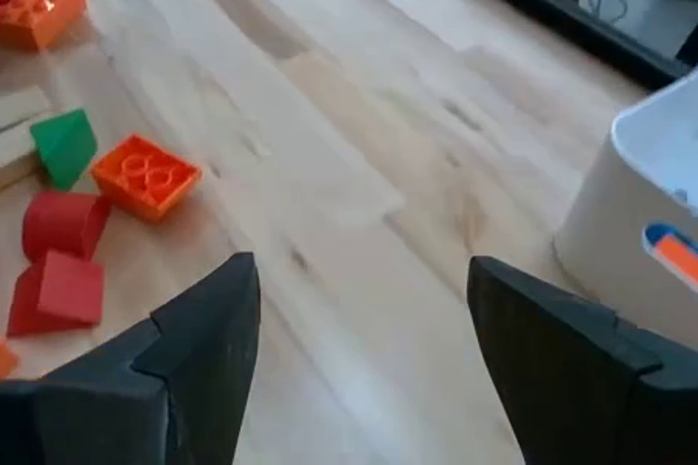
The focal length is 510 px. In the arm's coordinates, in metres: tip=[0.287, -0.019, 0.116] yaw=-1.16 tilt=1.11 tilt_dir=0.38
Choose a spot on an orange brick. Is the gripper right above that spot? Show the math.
Orange brick: at (145, 177)
Spot straight below the gripper: (334, 450)
Gap right in the image ≈ -0.098 m
Gap up in the image ≈ 0.121 m
Image right, in the arm's axes = (cos(yaw), sin(yaw)) = (cos(-1.16), sin(-1.16)) = (0.399, -0.917)
Image up, in the arm's axes = (-sin(yaw), cos(yaw)) = (0.917, 0.399)
Move = gap right * image right + gap up * image up = -0.098 * (0.399, -0.917) + 0.121 * (0.917, 0.399) = (0.072, 0.138) m
Target = tip + move = (0.287, -0.019) + (0.072, 0.138) = (0.359, 0.119) m
Length of the move = sqrt(0.072^2 + 0.138^2) = 0.156 m
Lined up (within 0.02 m)? 0.156 >= 0.02, so no
